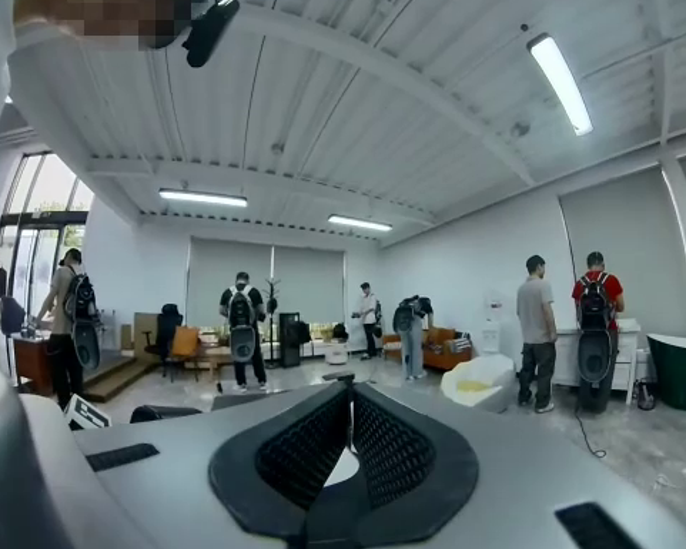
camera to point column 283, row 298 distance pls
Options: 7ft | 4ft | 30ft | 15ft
15ft
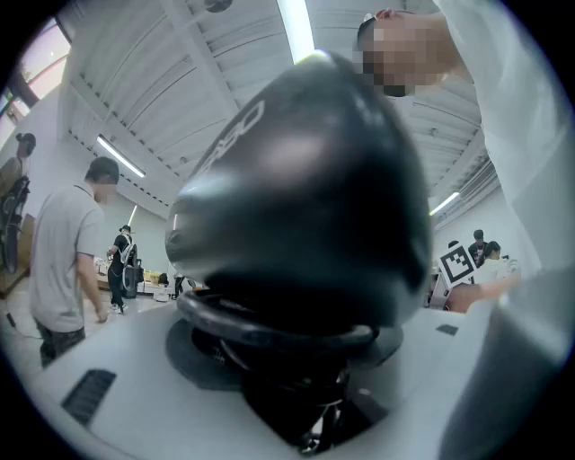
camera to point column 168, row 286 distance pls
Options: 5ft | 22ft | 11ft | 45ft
11ft
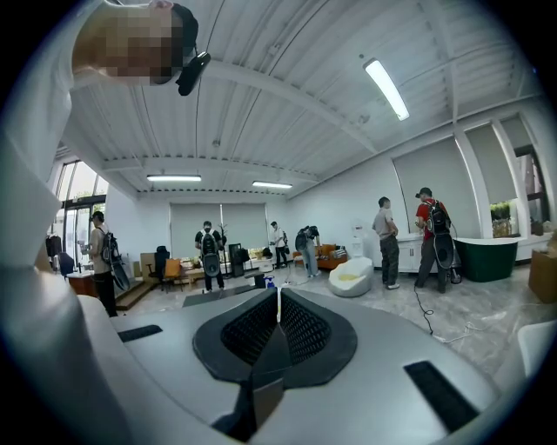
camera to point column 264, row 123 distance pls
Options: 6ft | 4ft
6ft
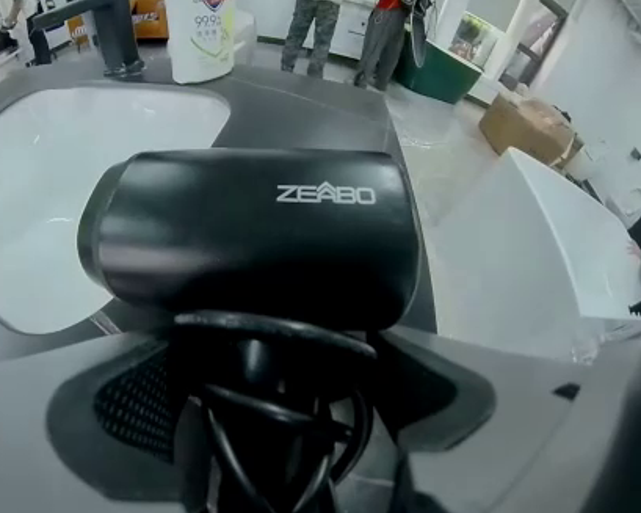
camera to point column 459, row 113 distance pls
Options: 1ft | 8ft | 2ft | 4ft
8ft
